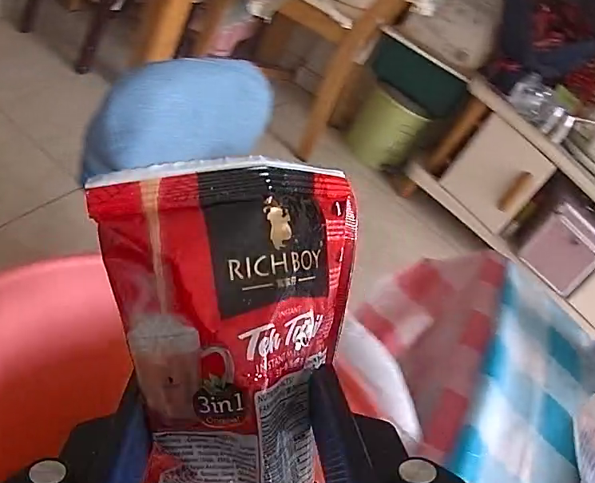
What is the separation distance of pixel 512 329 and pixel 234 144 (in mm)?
353

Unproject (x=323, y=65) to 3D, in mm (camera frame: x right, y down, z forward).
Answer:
(104, -647, 1738)

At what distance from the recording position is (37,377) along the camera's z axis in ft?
0.61

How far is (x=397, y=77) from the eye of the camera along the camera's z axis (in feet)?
4.82

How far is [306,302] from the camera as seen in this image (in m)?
0.11

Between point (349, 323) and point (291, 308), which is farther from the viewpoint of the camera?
point (349, 323)

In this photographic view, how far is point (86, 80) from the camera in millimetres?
1219

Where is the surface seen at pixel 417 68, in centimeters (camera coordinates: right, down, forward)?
(37.7, -53.0, 142.0)

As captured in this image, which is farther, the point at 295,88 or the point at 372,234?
the point at 295,88

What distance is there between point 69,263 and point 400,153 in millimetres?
1466

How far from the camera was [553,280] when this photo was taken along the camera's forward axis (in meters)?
1.36

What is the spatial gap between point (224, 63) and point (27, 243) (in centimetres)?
54.5

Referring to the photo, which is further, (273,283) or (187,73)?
(187,73)

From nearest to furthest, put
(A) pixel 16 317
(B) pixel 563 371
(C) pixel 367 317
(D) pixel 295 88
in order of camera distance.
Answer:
1. (A) pixel 16 317
2. (B) pixel 563 371
3. (C) pixel 367 317
4. (D) pixel 295 88

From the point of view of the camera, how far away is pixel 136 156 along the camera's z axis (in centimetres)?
39.0

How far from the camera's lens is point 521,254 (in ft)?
4.54

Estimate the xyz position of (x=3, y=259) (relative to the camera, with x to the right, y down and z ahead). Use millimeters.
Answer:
(-507, 30, 745)

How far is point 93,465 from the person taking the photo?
0.08 metres

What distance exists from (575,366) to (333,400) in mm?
451

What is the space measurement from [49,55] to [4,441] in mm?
1367

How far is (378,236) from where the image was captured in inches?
52.48

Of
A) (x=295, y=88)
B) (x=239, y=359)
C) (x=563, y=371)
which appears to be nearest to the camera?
(x=239, y=359)

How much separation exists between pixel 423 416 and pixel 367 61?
1401 mm
